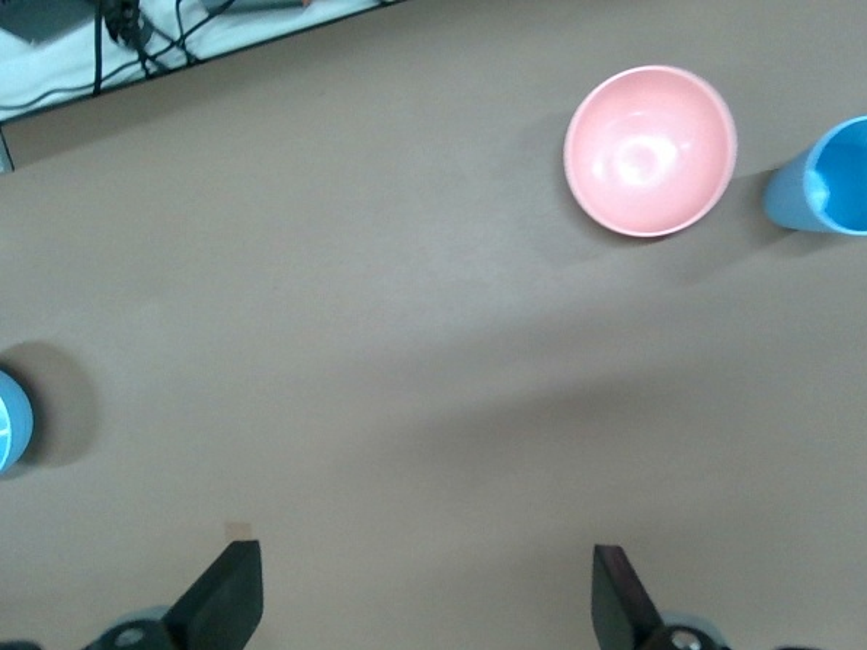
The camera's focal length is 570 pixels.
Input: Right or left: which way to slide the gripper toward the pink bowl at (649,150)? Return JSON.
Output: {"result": "right"}
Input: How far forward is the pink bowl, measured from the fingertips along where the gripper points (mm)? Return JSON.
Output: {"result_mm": 352}
